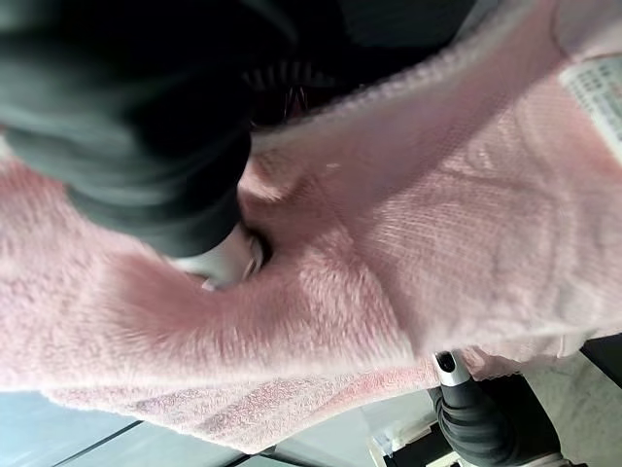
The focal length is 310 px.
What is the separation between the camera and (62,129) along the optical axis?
81 millimetres

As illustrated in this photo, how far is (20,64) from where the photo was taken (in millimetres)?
65

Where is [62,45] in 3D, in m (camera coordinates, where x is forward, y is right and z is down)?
(0.063, -0.048, -0.042)

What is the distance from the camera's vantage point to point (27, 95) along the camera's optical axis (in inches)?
2.79

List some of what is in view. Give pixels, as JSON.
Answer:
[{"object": "towel", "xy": [407, 242]}]

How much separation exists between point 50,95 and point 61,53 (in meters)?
0.011

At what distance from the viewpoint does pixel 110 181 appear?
96 mm

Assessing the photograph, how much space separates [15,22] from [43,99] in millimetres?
16

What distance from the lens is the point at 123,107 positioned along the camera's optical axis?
7.7 cm

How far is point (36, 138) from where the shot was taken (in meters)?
0.085

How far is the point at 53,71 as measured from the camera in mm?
66

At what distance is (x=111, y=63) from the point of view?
0.070m

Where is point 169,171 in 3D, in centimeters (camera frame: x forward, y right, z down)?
(9.5, -3.9, -2.4)

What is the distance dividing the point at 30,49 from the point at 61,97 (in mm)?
11
